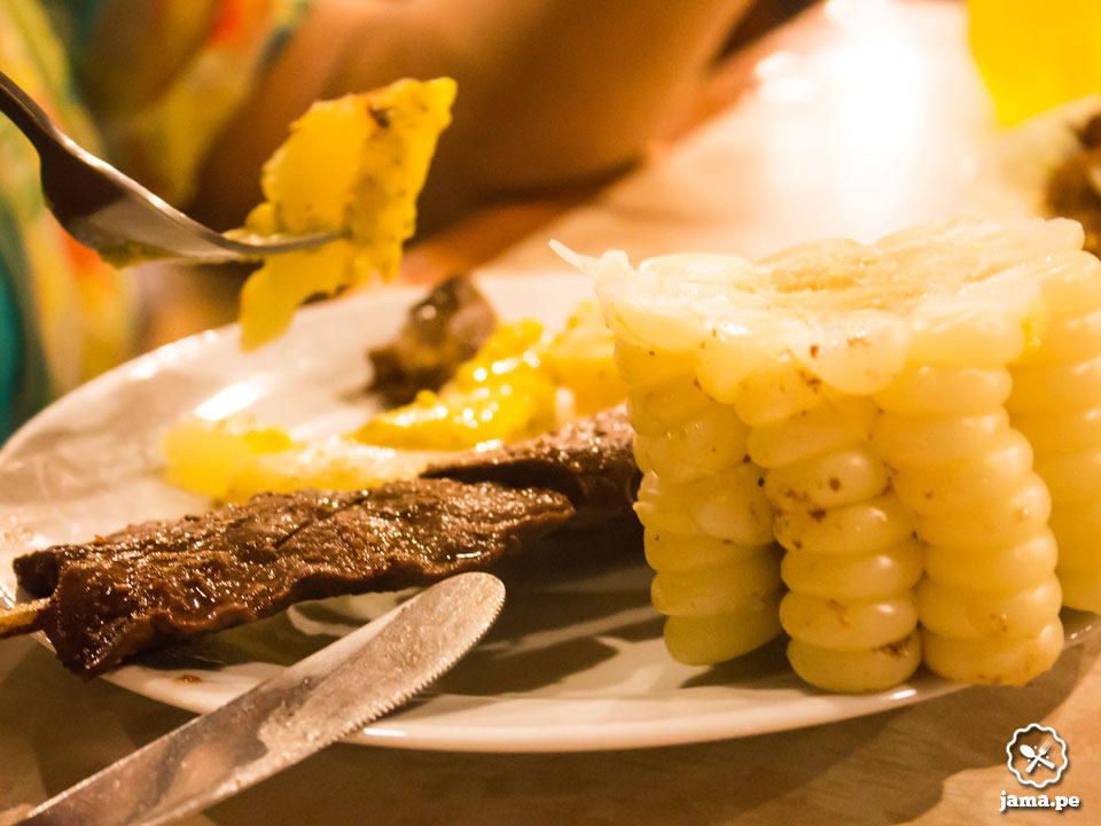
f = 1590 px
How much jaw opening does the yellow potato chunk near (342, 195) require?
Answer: Approx. 0.028 meters.
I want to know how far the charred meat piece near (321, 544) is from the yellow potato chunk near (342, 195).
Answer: Approx. 0.082 meters.
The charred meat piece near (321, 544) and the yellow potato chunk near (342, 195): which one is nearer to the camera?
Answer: The charred meat piece.
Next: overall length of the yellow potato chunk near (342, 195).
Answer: Approx. 0.059 meters.
